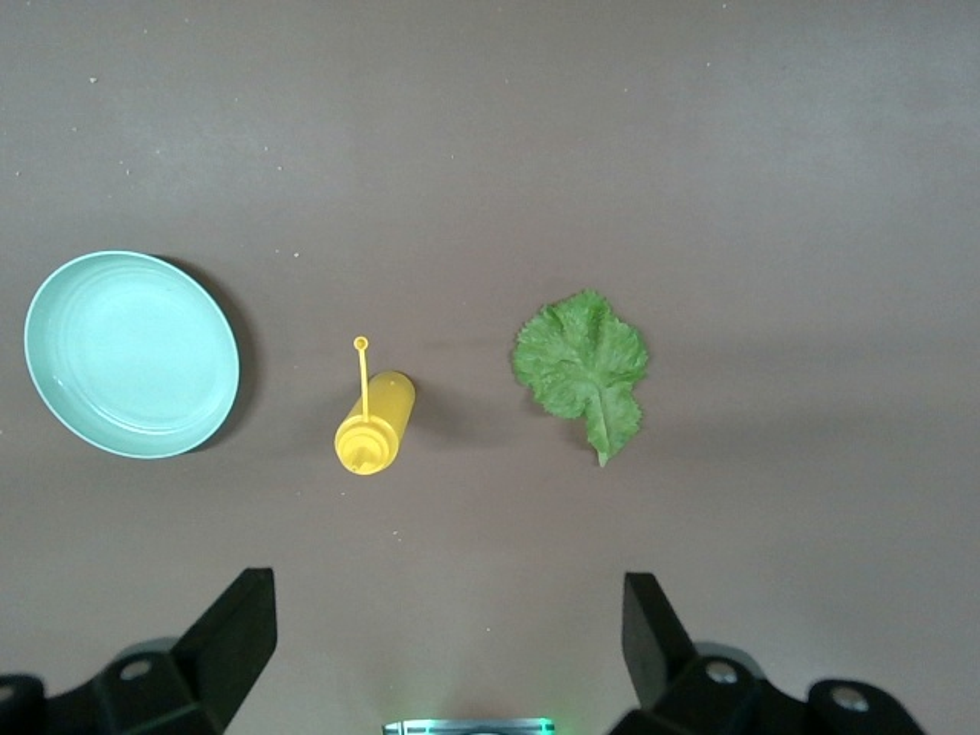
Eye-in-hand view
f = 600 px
### A curtain drawn across the picture starting from the right side would cover which first, the yellow squeeze bottle at [372, 429] or the lettuce leaf?
the lettuce leaf

### Compared with the yellow squeeze bottle at [372, 429], which side edge of the frame is the lettuce leaf farther from, right or left?
left

